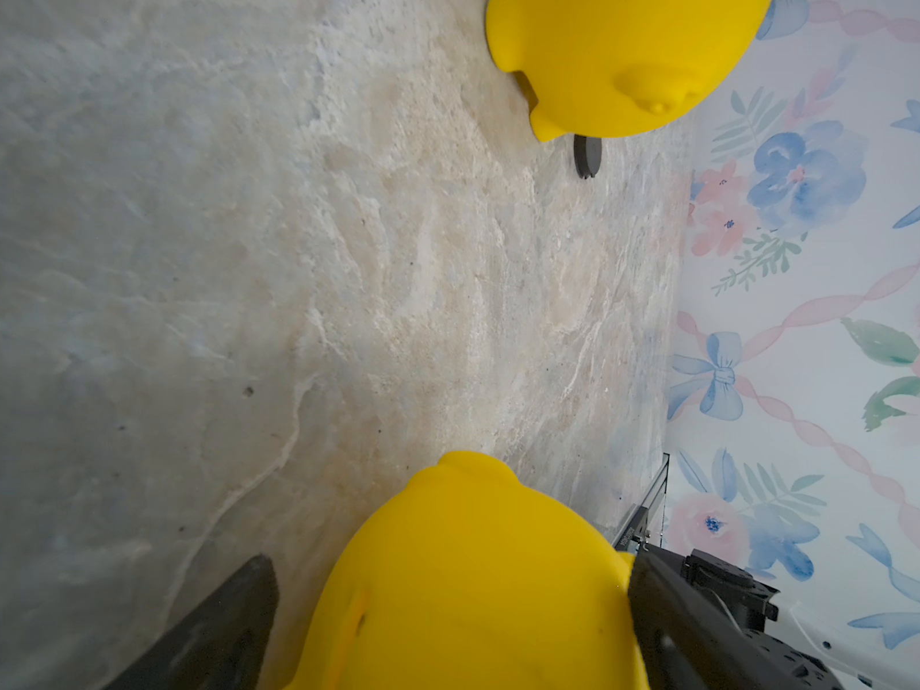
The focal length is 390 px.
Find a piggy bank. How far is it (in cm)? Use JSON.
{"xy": [621, 63], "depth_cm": 14.5}
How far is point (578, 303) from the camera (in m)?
0.285
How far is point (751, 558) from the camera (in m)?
0.656
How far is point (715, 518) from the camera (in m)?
0.687
